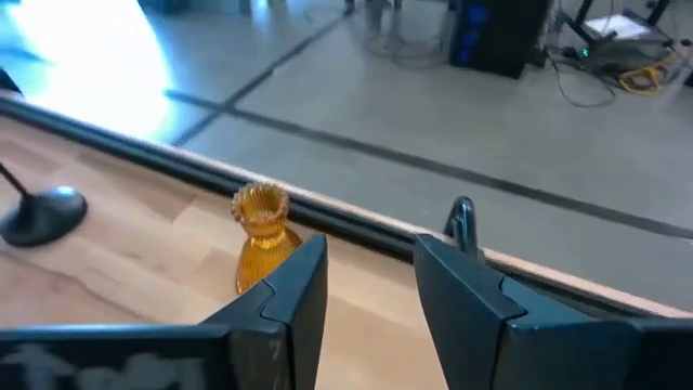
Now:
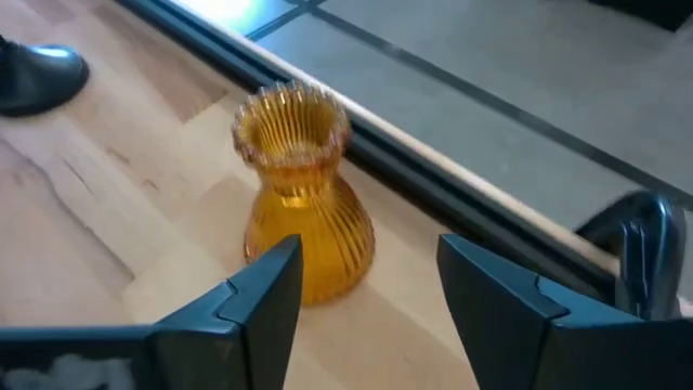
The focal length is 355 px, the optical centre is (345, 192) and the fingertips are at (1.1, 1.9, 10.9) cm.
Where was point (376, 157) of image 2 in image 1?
[309, 215]
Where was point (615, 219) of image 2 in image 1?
[451, 219]
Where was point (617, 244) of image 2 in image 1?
[453, 231]
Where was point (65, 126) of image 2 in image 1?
[81, 244]
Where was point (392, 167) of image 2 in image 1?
[320, 218]
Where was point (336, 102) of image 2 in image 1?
[279, 187]
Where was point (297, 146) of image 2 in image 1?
[262, 213]
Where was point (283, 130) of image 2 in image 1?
[254, 206]
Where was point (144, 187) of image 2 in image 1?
[156, 270]
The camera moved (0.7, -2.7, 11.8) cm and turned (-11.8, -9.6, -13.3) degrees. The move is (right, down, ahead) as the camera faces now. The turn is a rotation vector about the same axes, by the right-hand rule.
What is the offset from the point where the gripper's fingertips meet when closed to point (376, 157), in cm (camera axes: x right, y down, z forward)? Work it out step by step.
In image 1: (309, 215)
Lens distortion: small
With the camera's turn undone = (309, 215) rotated by (11.8, 9.6, 13.3) degrees = (372, 140)
Parallax in y = 140 - 157 = -17 px
Pixels from centre = 140 - 192 = -52 px
Depth = (focal length * move down - pixels from centre * move ahead) / parallax = (355 * (-2.7) - (-52) * 11.8) / (-17) = (-958.5 - (-613.6)) / (-17) = -344.9 / (-17) = 20.3 cm
Right of the camera = (x - centre x) * depth / focal length = (376 - 345) * 20.3 / 355 = 1.8 cm
Down from the camera = (y - centre y) * depth / focal length = (157 - 192) * 20.3 / 355 = -2.0 cm
From the fingertips = (right, down, depth) - fingertips = (1.8, -2.0, 20.3) - (1.1, 1.9, 10.9) = (0.7, -3.9, 9.4) cm
Between the fingers? no
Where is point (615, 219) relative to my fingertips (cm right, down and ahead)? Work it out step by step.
In image 1: (451, 219)
Lens distortion: small
With the camera's turn undone = (451, 219) rotated by (11.8, 9.6, 13.3) degrees = (518, 178)
Parallax in x = 518 - 615 = -97 px
Pixels from centre = 518 - 345 = 173 px
Depth = (focal length * move right - pixels from centre * move ahead) / parallax = (355 * 0.7 - 173 * 11.8) / (-97) = (248.5 - 2041.4) / (-97) = -1792.9 / (-97) = 18.5 cm
Right of the camera: about 14.3 cm
Down from the camera: about 1.4 cm
From the fingertips = (right, down, depth) - fingertips = (14.3, 1.4, 18.5) - (1.1, 1.9, 10.9) = (13.2, -0.5, 7.6) cm
Between the fingers? no
